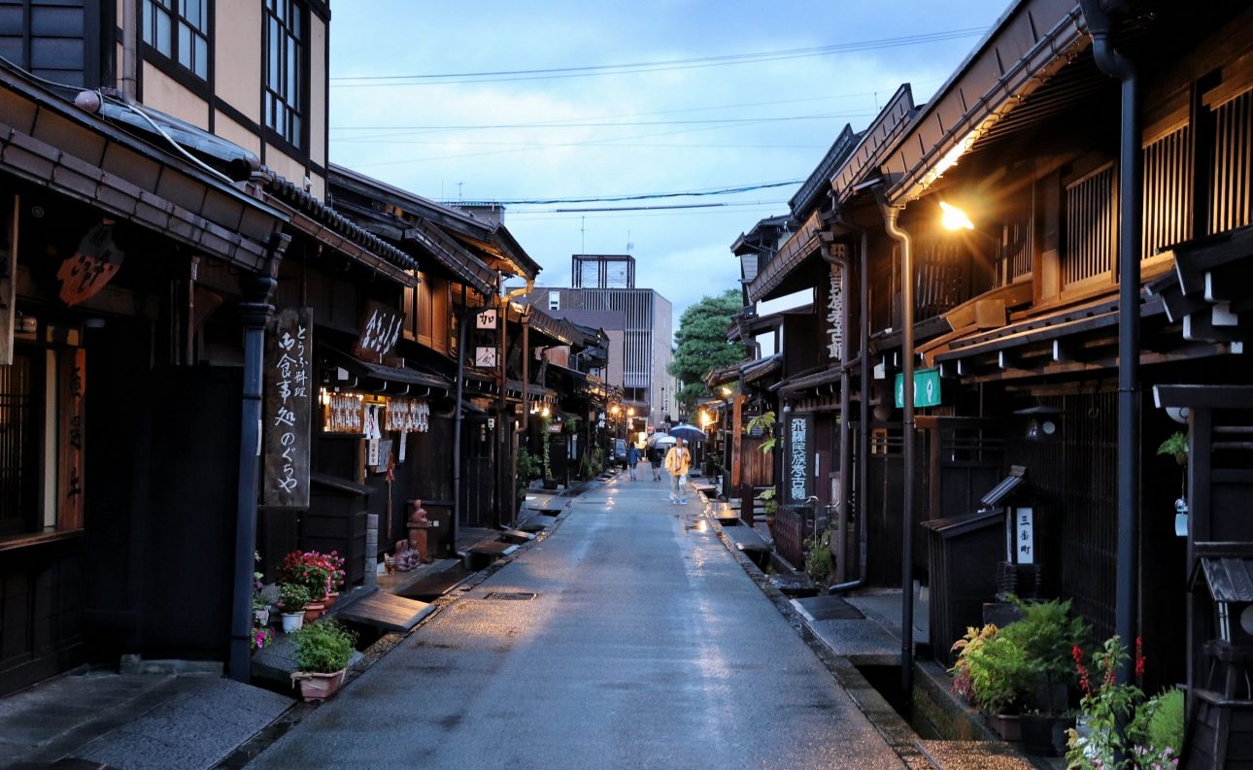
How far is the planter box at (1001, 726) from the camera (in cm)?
935.9
